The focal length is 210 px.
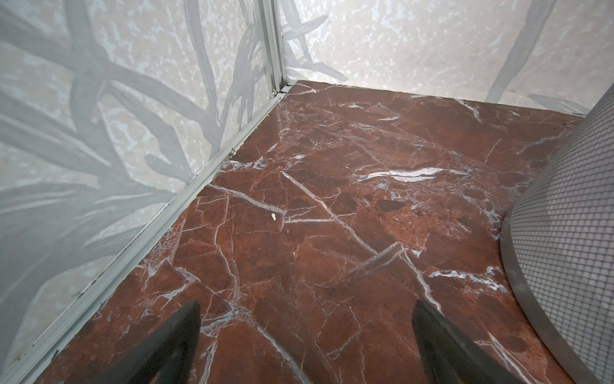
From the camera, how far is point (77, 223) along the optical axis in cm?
22.0

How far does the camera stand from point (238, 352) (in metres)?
0.153

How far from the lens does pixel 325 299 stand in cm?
17.1

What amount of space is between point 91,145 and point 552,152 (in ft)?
1.678

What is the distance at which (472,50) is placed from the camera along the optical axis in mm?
322

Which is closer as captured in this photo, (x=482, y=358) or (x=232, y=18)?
(x=482, y=358)

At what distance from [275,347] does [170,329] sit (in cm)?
10.1

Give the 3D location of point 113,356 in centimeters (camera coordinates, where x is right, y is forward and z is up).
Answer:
(-14.0, 15.6, -11.2)

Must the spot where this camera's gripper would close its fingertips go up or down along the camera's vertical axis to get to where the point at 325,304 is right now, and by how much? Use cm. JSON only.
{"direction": "down", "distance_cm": 3.2}

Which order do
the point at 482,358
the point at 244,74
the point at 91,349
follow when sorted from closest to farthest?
the point at 482,358 → the point at 91,349 → the point at 244,74

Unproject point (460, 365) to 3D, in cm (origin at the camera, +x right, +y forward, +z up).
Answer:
(4.8, 6.7, -5.0)

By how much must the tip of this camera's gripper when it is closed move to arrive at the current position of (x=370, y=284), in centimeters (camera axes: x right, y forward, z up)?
(5.4, 8.1, -2.0)

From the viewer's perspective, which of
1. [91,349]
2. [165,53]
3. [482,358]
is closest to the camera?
[482,358]

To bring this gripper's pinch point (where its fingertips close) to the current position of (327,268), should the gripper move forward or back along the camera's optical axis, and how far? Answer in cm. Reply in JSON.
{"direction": "forward", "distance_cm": 9.2}

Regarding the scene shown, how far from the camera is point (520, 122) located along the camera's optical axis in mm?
295

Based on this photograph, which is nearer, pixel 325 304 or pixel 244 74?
pixel 325 304

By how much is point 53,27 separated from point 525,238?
40.5 centimetres

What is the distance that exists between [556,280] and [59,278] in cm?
41.6

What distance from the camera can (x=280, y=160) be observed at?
0.914 feet

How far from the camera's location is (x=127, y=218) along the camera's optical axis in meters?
0.264

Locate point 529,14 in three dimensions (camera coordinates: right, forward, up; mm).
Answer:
(289, 278, 214)

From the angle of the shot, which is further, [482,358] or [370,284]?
[370,284]

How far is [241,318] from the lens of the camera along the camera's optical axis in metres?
0.166

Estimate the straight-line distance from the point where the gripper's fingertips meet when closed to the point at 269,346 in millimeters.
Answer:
83

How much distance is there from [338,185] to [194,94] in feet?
0.791

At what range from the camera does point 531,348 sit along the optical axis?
143mm

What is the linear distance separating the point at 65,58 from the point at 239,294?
0.797 feet
